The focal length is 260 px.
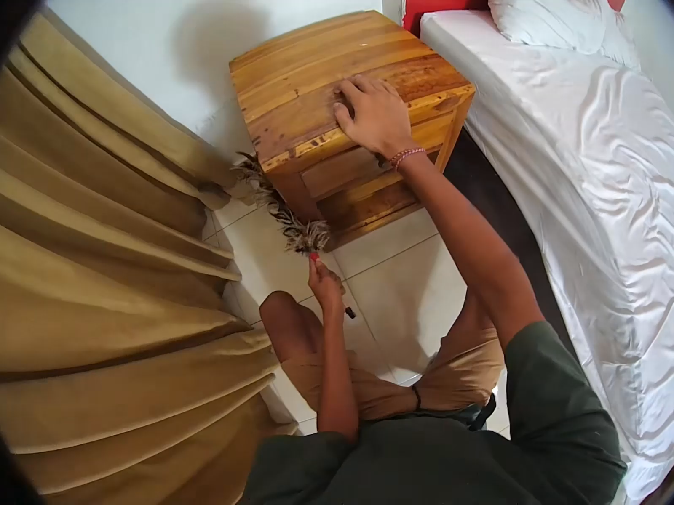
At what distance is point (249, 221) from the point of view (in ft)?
3.148

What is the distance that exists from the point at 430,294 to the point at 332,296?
0.447 metres

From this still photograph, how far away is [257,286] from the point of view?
0.892 meters

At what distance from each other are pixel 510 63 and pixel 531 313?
52.5cm

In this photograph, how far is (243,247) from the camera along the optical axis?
92.9cm

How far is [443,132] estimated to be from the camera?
0.453 meters

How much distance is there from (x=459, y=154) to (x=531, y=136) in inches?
12.13

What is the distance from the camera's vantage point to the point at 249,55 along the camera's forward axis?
0.440m

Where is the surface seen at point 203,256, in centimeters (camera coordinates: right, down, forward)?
(-41.7, 1.4, 73.2)

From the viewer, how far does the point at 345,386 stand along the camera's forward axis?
1.483 ft

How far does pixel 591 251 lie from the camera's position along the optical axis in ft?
1.017

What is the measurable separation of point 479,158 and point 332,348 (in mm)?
577

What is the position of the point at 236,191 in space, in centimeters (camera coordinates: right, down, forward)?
(-40.7, -24.5, 97.2)

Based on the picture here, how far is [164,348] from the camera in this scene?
0.390 meters

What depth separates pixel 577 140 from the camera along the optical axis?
0.969ft

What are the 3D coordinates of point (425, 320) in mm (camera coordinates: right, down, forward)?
(292, 227, 803)
